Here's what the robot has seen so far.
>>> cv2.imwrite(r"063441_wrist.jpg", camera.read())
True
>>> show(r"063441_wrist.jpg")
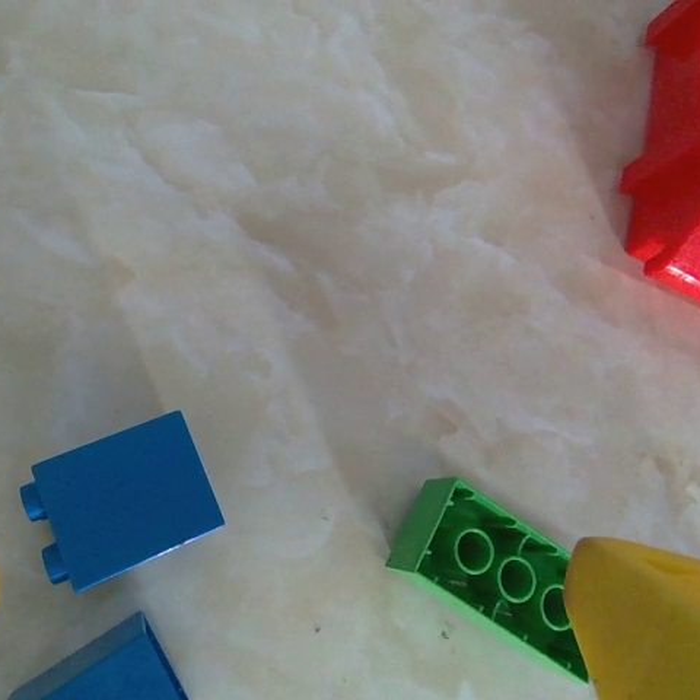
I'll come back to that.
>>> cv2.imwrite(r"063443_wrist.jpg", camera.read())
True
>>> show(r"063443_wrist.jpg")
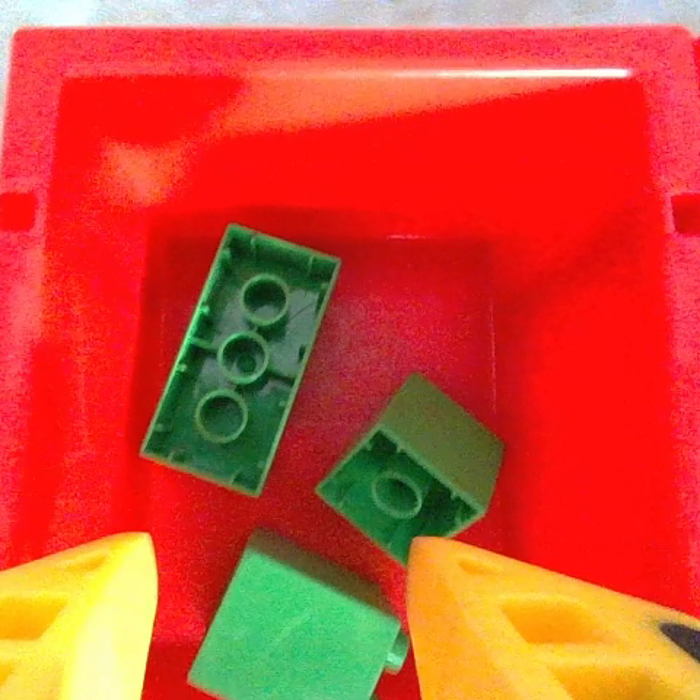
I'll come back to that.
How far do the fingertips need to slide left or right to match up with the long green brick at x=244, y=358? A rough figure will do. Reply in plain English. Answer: Maybe 1 cm left.
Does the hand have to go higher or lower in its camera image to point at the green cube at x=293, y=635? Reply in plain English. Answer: Go down.
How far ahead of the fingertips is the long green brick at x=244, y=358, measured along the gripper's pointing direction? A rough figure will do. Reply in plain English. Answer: Still 6 cm.
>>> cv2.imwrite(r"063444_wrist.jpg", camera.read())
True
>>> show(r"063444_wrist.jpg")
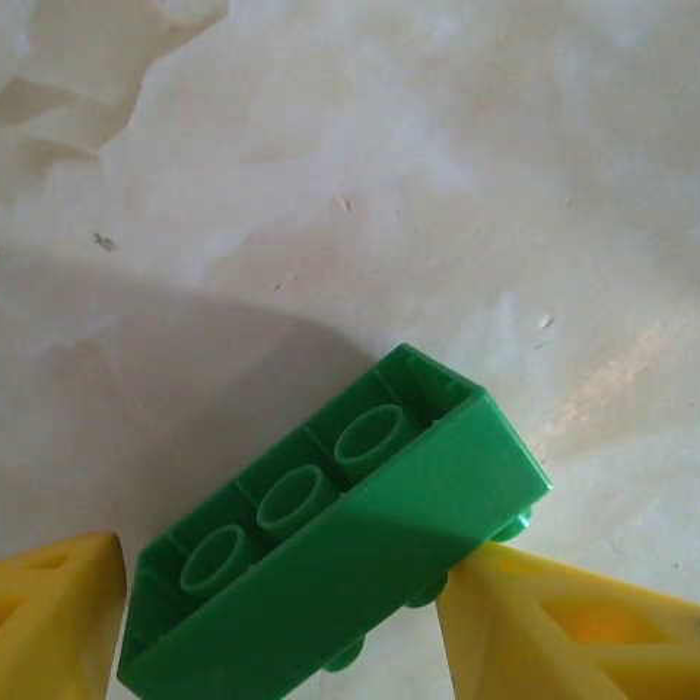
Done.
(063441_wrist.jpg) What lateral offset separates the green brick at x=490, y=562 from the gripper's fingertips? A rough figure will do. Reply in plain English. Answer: 6 cm right or so.
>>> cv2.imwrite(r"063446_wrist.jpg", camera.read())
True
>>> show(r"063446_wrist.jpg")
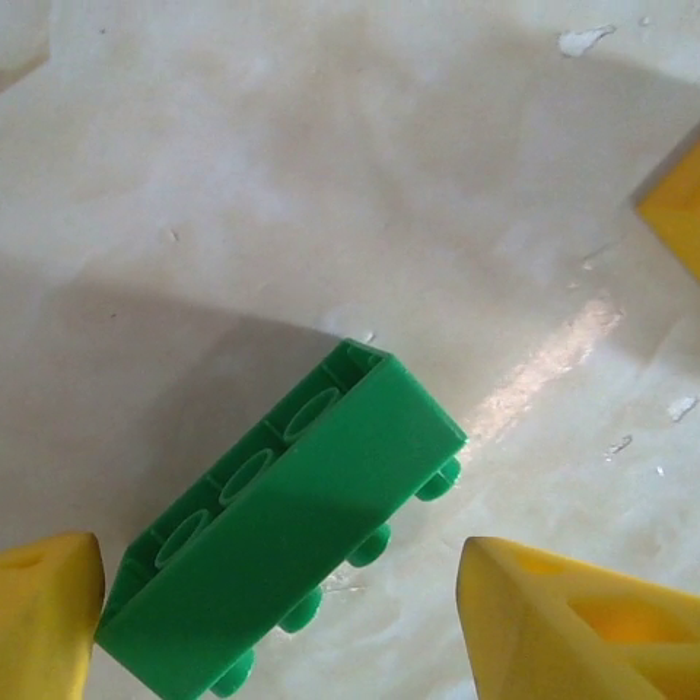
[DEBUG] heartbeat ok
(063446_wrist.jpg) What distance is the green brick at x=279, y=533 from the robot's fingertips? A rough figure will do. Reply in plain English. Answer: Around 1 cm to the green brick at x=279, y=533.
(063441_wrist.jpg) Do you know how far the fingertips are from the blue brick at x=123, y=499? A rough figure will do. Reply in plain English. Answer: That's about 6 cm.
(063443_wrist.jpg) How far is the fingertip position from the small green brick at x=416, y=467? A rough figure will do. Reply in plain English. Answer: The fingertips are 6 cm from the small green brick at x=416, y=467.
